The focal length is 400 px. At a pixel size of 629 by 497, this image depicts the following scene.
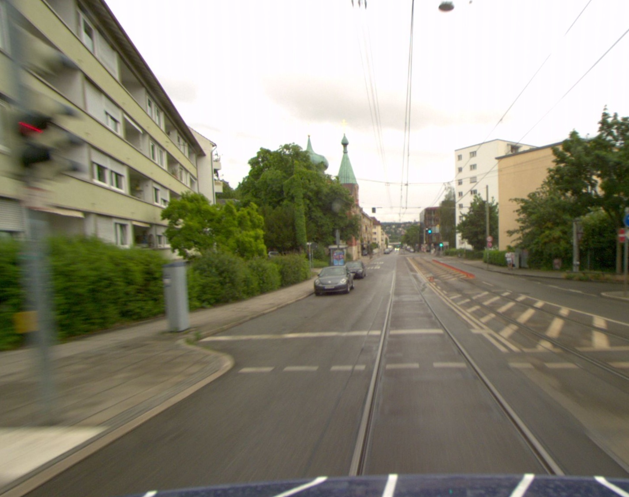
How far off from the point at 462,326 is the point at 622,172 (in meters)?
21.1

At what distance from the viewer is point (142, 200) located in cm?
2750

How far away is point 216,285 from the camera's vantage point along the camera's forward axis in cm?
1689

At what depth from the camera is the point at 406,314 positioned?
12.6 meters

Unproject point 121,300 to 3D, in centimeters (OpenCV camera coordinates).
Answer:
(-476, 139, 1156)

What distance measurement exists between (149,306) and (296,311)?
500 centimetres

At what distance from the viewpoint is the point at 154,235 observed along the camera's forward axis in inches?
1087

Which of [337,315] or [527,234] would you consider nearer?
[337,315]

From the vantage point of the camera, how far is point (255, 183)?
64851 millimetres

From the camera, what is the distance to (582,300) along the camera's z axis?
15.3m

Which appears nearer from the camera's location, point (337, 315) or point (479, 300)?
point (337, 315)

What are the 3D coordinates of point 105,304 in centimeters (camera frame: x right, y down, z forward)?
(-489, 140, 1097)

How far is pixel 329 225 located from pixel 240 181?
1857cm

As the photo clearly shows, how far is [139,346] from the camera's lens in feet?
30.8

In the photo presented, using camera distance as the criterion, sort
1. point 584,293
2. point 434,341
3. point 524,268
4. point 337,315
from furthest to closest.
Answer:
1. point 524,268
2. point 584,293
3. point 337,315
4. point 434,341

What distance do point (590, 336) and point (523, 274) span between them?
2484 cm

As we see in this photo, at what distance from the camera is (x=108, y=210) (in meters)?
20.0

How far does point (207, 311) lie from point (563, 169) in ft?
78.2

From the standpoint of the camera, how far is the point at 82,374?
7.17m

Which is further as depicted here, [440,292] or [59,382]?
[440,292]

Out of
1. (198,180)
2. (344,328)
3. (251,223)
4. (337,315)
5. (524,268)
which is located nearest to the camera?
(344,328)

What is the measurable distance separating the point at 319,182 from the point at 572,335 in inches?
1858

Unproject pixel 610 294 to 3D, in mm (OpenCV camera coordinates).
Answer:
(13919, 2128, 16486)
